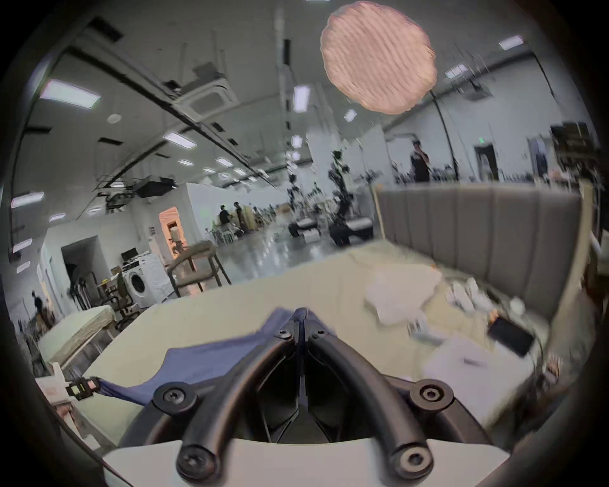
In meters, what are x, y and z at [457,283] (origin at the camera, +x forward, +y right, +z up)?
(0.451, 0.510, -0.131)

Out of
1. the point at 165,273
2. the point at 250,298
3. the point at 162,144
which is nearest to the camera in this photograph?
the point at 250,298

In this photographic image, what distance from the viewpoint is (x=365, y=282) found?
74.7cm

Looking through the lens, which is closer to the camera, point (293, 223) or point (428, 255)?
point (428, 255)

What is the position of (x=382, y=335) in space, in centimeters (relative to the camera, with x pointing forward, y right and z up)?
(44.7, 22.3, -26.3)

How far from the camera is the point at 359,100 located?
1.04 metres

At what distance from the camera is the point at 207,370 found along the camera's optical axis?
444 millimetres

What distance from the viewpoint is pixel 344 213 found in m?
2.82

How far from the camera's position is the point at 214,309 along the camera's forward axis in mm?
860

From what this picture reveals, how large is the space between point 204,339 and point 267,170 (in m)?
8.15

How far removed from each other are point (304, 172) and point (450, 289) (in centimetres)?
799.5

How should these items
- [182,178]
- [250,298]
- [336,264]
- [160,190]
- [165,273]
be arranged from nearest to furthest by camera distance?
[250,298] < [336,264] < [165,273] < [160,190] < [182,178]

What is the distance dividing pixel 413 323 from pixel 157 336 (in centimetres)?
115.4

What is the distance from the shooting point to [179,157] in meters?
6.17

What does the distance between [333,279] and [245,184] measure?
785.6 cm

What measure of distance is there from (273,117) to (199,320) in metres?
8.13

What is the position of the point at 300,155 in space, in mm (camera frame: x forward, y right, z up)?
(7535, -179, 3984)

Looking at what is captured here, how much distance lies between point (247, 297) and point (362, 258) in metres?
0.67

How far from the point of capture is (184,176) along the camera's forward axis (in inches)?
262.31

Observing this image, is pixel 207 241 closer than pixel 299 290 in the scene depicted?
No

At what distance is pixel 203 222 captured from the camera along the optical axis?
6.84 m

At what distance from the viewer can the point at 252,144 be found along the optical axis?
7.37 meters

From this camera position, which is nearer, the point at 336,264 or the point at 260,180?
the point at 336,264
